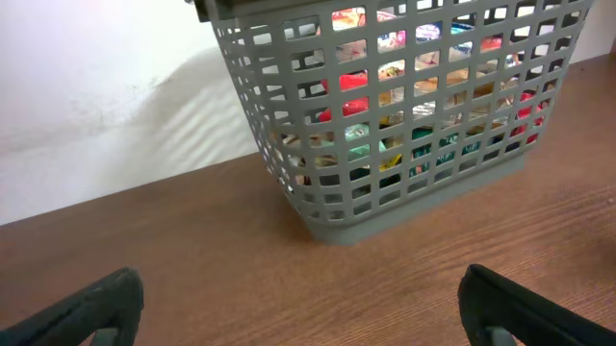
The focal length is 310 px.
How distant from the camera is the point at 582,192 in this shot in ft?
1.203

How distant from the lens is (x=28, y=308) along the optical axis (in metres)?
0.355

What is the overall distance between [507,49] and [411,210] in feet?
0.634

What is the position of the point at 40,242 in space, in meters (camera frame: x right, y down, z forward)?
(-0.414, 0.106, 0.477)

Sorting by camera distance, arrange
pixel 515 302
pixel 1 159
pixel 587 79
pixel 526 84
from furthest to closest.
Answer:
pixel 587 79
pixel 1 159
pixel 526 84
pixel 515 302

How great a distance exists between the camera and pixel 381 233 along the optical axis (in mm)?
368

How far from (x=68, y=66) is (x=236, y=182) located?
12.51 inches

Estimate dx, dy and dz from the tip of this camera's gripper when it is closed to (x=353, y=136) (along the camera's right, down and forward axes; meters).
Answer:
(0.041, -0.067, 0.189)

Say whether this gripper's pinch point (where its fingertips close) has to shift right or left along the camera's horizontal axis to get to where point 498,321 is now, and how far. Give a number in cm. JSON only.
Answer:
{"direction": "right", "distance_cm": 4.9}

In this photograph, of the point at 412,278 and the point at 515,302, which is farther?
the point at 412,278

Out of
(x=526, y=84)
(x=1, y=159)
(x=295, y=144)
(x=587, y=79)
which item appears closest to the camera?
(x=295, y=144)

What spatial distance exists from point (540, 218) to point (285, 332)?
30.0 centimetres

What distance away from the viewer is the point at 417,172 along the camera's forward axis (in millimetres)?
340

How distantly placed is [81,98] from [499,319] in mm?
628

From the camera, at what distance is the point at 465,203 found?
388 mm

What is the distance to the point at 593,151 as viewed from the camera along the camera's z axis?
1.435ft

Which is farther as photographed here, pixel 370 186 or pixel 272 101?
pixel 370 186

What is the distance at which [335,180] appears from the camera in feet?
1.007

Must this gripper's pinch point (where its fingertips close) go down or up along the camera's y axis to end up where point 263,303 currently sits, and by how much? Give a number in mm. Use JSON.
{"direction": "down", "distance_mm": 94}

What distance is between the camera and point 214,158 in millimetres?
617

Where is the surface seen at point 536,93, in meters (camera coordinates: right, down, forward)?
(0.252, -0.089, 0.343)

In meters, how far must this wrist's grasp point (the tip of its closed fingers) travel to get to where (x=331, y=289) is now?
0.229

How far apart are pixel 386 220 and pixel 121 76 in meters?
0.480

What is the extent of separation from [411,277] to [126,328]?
0.272 meters

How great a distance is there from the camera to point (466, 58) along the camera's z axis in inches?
11.00

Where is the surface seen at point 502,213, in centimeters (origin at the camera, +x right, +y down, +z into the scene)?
(22.4, 4.6, 35.9)

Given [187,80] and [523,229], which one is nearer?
[523,229]
